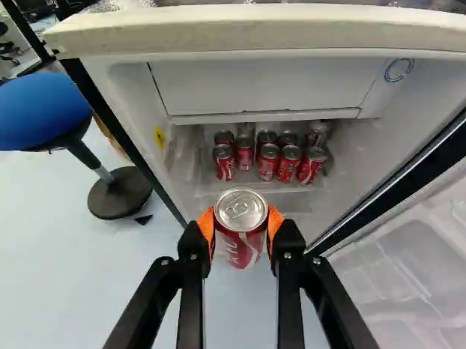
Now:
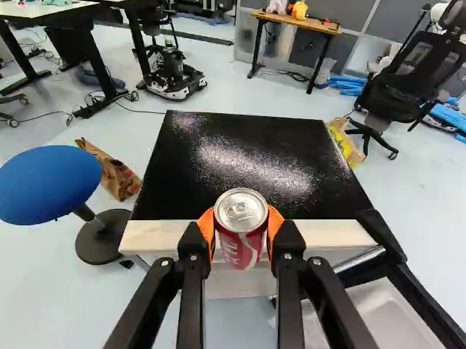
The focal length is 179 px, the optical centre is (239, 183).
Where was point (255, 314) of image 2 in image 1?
hidden
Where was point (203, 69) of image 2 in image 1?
hidden
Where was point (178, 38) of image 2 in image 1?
hidden
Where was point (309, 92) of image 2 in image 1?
hidden
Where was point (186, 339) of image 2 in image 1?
on the gripper
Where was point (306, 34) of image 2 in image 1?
out of view
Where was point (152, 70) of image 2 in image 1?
hidden
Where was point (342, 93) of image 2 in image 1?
hidden
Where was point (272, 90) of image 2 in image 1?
hidden
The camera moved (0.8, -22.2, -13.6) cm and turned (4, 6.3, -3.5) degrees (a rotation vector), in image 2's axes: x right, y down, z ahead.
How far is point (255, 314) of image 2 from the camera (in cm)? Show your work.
Match in image 1: hidden, so can't triangulate
Estimated depth ≈ 88.9 cm
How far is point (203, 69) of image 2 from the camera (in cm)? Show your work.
Match in image 1: hidden, so can't triangulate
Estimated depth ≈ 260.5 cm
